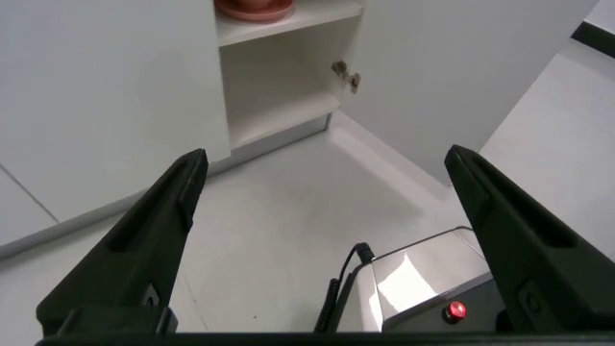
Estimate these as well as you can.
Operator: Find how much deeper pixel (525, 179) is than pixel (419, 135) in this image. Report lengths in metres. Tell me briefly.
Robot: It's 0.201 metres farther away.
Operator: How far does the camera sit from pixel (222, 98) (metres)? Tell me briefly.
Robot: Somewhere near 0.654 metres.
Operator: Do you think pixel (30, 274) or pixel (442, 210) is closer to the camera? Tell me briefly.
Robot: Looks like pixel (30, 274).
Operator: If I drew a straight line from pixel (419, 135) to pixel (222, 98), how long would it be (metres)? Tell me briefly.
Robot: Around 0.483 metres, point to point.
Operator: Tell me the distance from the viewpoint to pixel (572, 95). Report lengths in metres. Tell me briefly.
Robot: Estimated at 1.373 metres.
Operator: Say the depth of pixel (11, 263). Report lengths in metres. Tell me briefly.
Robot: Roughly 0.661 metres.
